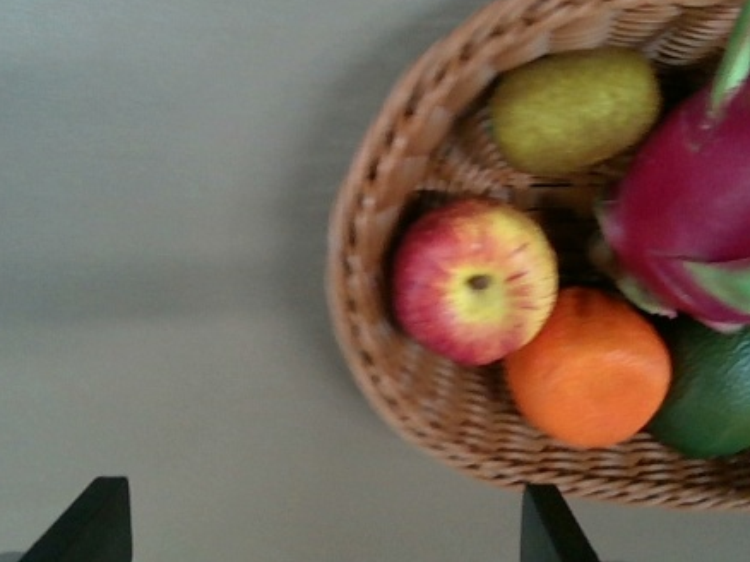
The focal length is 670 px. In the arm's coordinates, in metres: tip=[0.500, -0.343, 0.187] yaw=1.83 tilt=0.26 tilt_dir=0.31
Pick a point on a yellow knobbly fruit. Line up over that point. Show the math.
Yellow knobbly fruit: pixel (571, 108)
Spot straight below the gripper: (339, 313)
Gap right in the image: about 0.091 m
Gap up in the image: about 0.085 m
Image right, in the arm's axes = (cos(yaw), sin(yaw)) = (cos(1.83), sin(1.83)) = (-0.256, 0.967)
Image up, in the arm's axes = (-sin(yaw), cos(yaw)) = (-0.967, -0.256)
Move = gap right * image right + gap up * image up = 0.091 * (-0.256, 0.967) + 0.085 * (-0.967, -0.256) = (-0.105, 0.066) m
New position = tip + move = (0.500, -0.343) + (-0.105, 0.066) = (0.395, -0.277) m
Distance to move = sqrt((-0.105)^2 + 0.066^2) = 0.124 m
Lined up before moving (within 0.02 m)? 0.124 >= 0.02, so no
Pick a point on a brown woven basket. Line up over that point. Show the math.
Brown woven basket: pixel (665, 5)
Spot straight below the gripper: (339, 313)
Gap right in the image: about 0.126 m
Gap up in the image: about 0.121 m
Image right, in the arm's axes = (cos(yaw), sin(yaw)) = (cos(1.83), sin(1.83)) = (-0.256, 0.967)
Image up, in the arm's axes = (-sin(yaw), cos(yaw)) = (-0.967, -0.256)
Move = gap right * image right + gap up * image up = 0.126 * (-0.256, 0.967) + 0.121 * (-0.967, -0.256) = (-0.149, 0.091) m
New position = tip + move = (0.500, -0.343) + (-0.149, 0.091) = (0.351, -0.252) m
Distance to move = sqrt((-0.149)^2 + 0.091^2) = 0.175 m
Lined up before moving (within 0.02 m)? 0.175 >= 0.02, so no
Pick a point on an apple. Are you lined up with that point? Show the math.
Apple: pixel (475, 263)
Spot straight below the gripper: (339, 313)
Gap right in the image: about 0.056 m
Gap up in the image: about 0.024 m
Image right, in the arm's axes = (cos(yaw), sin(yaw)) = (cos(1.83), sin(1.83)) = (-0.256, 0.967)
Image up, in the arm's axes = (-sin(yaw), cos(yaw)) = (-0.967, -0.256)
Move = gap right * image right + gap up * image up = 0.056 * (-0.256, 0.967) + 0.024 * (-0.967, -0.256) = (-0.038, 0.048) m
New position = tip + move = (0.500, -0.343) + (-0.038, 0.048) = (0.462, -0.295) m
Distance to move = sqrt((-0.038)^2 + 0.048^2) = 0.061 m
Lined up (within 0.02 m)? 0.061 >= 0.02, so no
